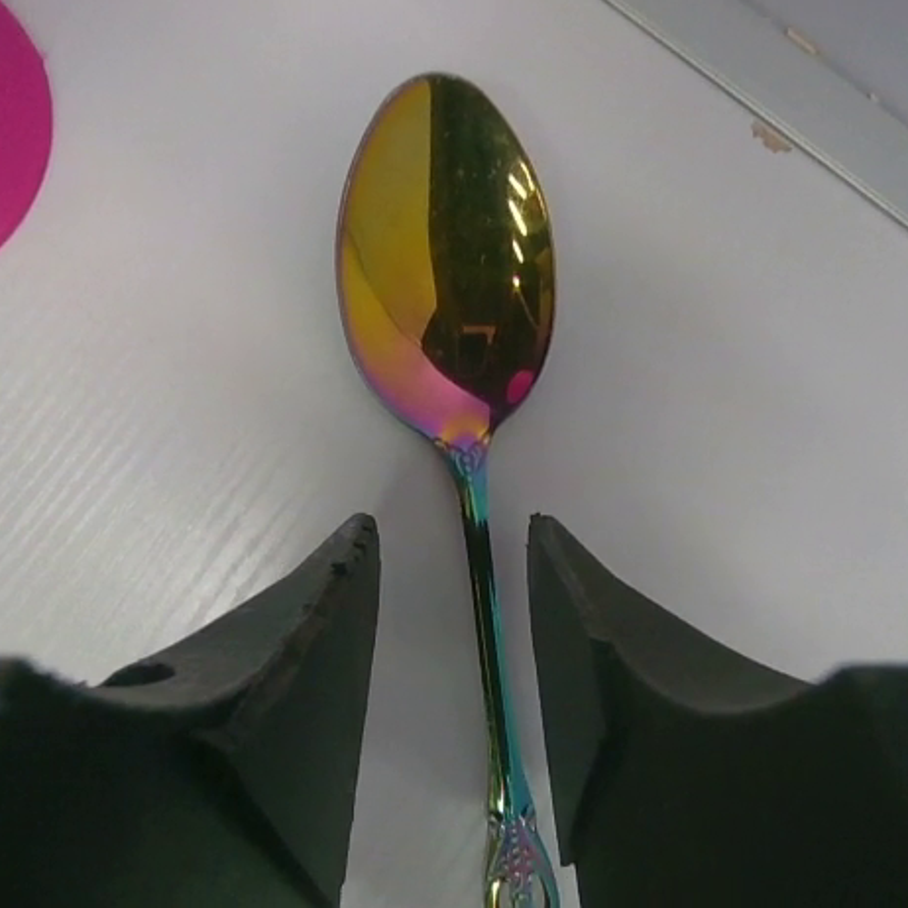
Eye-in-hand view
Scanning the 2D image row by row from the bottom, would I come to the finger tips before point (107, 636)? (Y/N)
N
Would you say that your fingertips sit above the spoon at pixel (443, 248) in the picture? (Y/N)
N
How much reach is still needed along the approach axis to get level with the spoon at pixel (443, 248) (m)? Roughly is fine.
0.03
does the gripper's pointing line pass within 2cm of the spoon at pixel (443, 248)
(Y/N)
N
